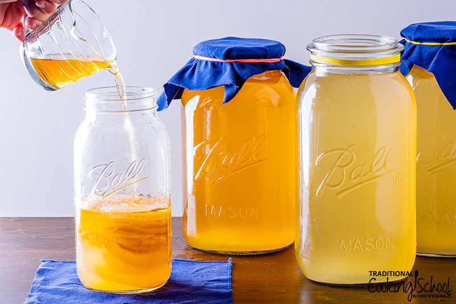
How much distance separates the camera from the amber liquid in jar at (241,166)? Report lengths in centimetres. ~119.0 cm.
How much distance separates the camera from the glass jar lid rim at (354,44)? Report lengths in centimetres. ~111.4 cm.
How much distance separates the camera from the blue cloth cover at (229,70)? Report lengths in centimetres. ~114.2 cm.
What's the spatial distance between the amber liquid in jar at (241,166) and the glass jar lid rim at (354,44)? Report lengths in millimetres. ~217 mm.
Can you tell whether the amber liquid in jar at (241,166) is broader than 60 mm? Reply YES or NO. YES.
